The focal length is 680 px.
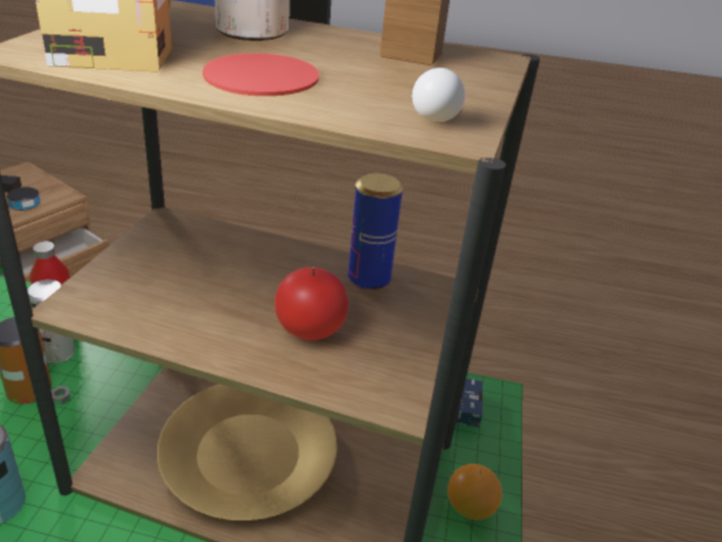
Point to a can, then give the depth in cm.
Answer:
(373, 230), 76.6 cm

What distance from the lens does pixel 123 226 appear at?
262.9 centimetres

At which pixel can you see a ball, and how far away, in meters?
[439, 95], 0.498 meters

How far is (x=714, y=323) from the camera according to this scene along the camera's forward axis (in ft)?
7.98

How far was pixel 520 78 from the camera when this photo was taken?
0.63 meters

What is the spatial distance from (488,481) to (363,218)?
390mm

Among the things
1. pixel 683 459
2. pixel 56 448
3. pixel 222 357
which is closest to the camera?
pixel 222 357

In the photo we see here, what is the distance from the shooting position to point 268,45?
25.79 inches

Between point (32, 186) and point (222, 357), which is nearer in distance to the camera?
point (222, 357)

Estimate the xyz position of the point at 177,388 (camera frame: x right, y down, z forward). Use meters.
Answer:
(-0.286, 0.181, 1.046)

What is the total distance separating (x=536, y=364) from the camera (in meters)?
2.17

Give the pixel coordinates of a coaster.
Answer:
(260, 74)

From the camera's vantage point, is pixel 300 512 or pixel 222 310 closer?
pixel 222 310

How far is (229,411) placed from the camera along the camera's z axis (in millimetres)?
1007

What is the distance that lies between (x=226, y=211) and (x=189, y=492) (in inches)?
79.36

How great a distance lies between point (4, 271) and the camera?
2.234 ft

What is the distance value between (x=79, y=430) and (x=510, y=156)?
71.2 cm

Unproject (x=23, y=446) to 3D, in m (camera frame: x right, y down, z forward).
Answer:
(-0.475, 0.247, 0.942)

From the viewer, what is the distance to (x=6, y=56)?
0.57 metres

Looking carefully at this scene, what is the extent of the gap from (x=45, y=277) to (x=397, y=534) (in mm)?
664
